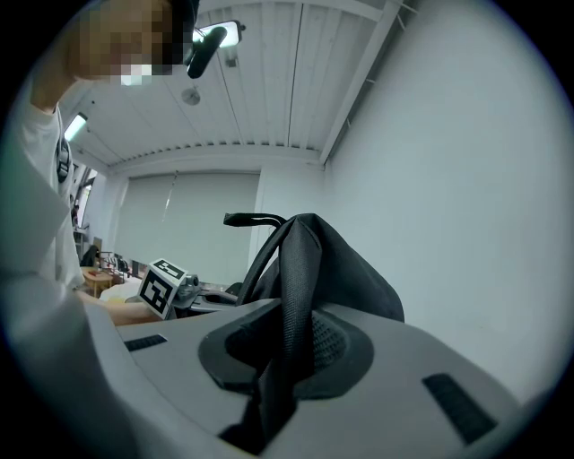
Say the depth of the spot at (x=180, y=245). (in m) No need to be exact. 2.14 m
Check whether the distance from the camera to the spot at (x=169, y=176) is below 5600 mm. Yes
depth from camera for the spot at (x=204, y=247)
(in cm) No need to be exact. 217 cm
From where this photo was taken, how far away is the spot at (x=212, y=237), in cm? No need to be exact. 220 cm
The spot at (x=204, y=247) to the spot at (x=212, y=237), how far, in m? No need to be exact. 0.25 m
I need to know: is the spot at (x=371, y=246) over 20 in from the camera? Yes
